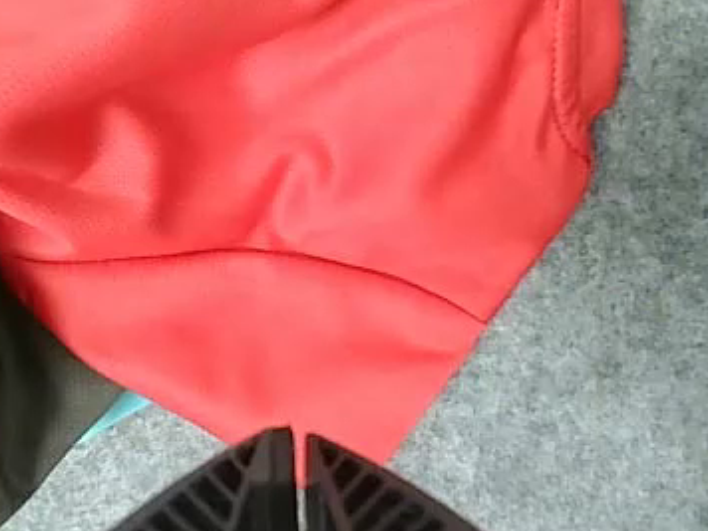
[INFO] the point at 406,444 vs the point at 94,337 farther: The point at 406,444
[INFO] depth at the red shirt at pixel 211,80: 18.3 centimeters
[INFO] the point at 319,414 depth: 20.3 centimeters
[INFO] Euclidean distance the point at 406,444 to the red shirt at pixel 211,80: 10.5 centimeters
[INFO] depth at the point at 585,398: 23.1 centimeters
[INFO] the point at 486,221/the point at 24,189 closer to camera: The point at 24,189
